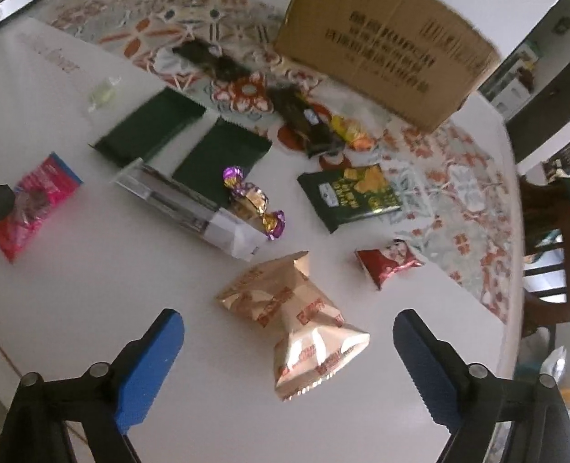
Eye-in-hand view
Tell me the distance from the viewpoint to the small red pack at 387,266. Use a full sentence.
The distance from the camera to the small red pack at 387,266 is 191 millimeters.
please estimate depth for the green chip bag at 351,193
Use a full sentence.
The z-distance from the camera to the green chip bag at 351,193 is 219 millimeters.
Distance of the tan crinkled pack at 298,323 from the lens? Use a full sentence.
From the lens, the tan crinkled pack at 298,323 is about 139 millimeters away.
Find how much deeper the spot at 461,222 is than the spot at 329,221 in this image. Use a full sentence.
From the viewpoint, the spot at 461,222 is farther than the spot at 329,221 by approximately 65 millimeters.
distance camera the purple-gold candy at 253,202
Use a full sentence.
The distance between the lens and the purple-gold candy at 253,202 is 185 millimeters.
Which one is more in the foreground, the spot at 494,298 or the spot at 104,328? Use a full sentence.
For the spot at 494,298 versus the spot at 104,328, closer to the camera is the spot at 104,328.
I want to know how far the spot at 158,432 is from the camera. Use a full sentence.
In camera coordinates, the spot at 158,432 has a depth of 122 millimeters.
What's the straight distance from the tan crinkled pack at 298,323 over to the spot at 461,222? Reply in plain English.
Straight-line distance, the tan crinkled pack at 298,323 to the spot at 461,222: 241 millimeters.
